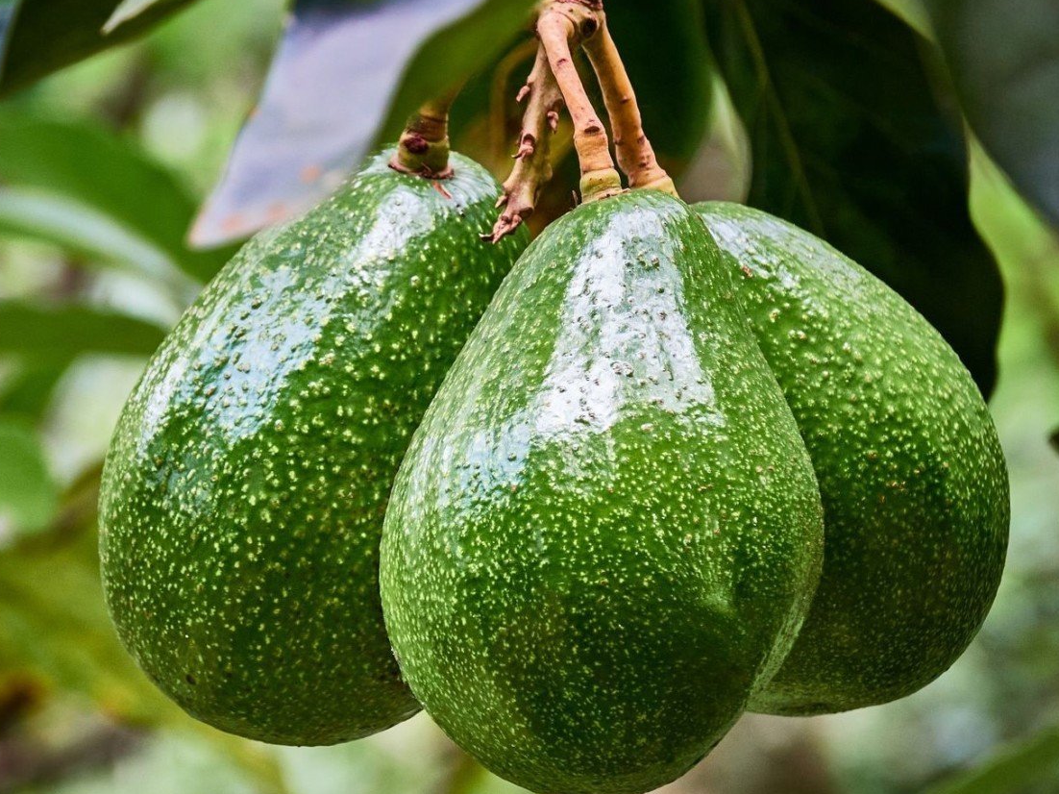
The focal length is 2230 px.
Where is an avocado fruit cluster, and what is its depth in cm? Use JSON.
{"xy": [550, 487], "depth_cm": 42.2}
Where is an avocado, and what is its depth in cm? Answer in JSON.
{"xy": [602, 511], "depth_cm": 41.8}
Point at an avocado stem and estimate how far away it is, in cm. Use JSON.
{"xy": [559, 51], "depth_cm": 47.5}
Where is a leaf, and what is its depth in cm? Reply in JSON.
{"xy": [848, 123], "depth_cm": 56.8}
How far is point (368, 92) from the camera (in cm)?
33.8
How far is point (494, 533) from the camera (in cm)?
42.5
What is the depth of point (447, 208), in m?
0.49
